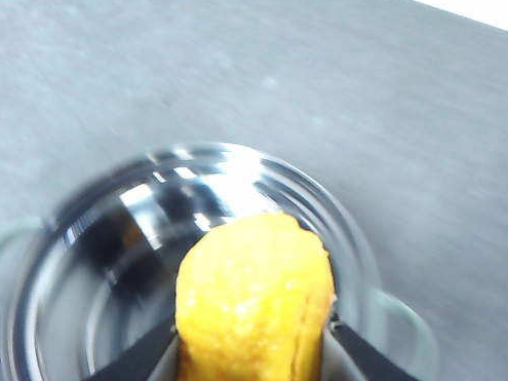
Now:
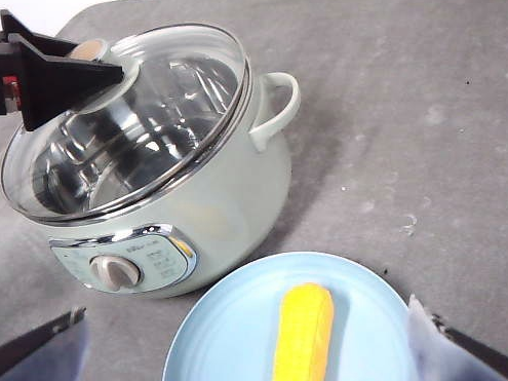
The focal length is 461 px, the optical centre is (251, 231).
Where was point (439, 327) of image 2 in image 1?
on the gripper
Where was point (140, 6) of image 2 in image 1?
out of view
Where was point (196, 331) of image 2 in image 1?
out of view
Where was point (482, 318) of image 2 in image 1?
out of view
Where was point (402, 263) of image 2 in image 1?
out of view
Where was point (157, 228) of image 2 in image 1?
out of view
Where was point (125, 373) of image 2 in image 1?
out of view
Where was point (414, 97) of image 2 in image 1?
out of view
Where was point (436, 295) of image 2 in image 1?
out of view
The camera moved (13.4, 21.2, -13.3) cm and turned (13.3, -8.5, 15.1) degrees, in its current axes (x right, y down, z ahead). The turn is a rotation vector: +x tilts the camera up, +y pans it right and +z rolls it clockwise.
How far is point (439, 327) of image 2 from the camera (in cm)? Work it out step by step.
In image 1: it moves with the camera, so can't triangulate
Depth: about 11.8 cm
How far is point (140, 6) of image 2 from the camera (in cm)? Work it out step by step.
In image 1: out of view, so can't triangulate
Depth: about 90.2 cm
